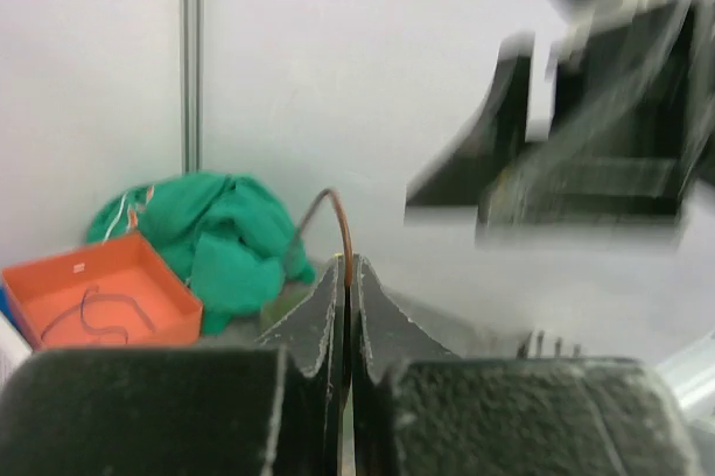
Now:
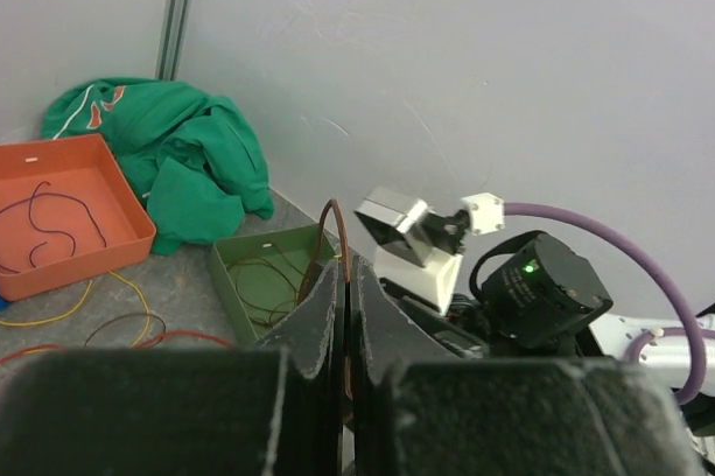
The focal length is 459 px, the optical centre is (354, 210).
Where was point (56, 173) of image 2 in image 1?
[103, 277]
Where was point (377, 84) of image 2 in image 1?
[384, 126]
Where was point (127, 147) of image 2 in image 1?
[165, 238]
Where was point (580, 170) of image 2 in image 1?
hidden
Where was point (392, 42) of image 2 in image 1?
[388, 83]
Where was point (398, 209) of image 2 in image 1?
moved
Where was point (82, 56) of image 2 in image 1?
[114, 169]
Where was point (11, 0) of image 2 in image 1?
[48, 128]
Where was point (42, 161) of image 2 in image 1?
[89, 268]
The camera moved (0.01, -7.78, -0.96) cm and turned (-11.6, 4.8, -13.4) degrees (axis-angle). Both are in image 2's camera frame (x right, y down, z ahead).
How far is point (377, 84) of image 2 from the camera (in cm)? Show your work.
In image 1: (384, 126)
Lens distortion: small
With the camera's turn undone = (384, 126) rotated by (11.6, -4.8, 13.4) degrees = (377, 32)
Disparity in y = 32 - 84 = -52 px
Pixels from centre = 32 - 210 = -178 px
Depth = (focal length * move down - pixels from centre * move ahead) / disparity = (459 * (-7.78) - (-178) * (-0.96)) / (-52) = (-3571.02 - 170.88) / (-52) = -3741.9 / (-52) = 72.0 cm
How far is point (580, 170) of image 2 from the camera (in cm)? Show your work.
In image 1: hidden, so can't triangulate
Estimated depth: about 63.7 cm
